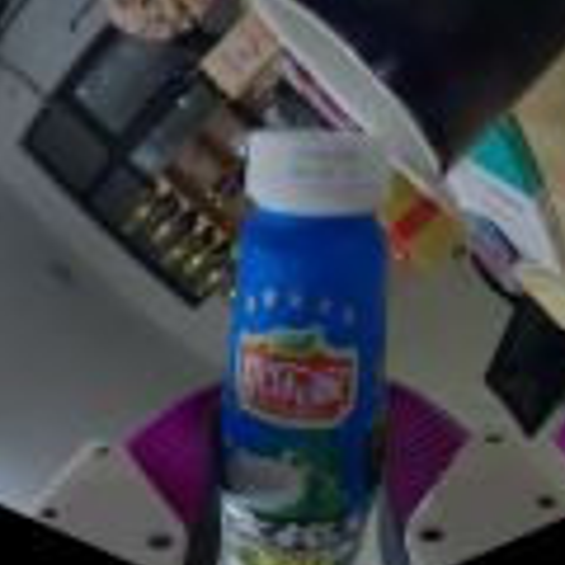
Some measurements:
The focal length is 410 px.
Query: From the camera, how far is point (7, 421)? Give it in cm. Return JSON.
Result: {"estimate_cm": 220.0}
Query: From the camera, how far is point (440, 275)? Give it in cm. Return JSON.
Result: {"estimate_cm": 269.4}
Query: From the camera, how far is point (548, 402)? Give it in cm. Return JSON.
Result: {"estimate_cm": 124.7}
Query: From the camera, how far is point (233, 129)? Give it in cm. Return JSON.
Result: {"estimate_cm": 297.4}
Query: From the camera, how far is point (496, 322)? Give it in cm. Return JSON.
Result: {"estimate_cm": 205.8}
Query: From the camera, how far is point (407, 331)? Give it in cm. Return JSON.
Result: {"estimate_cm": 258.1}
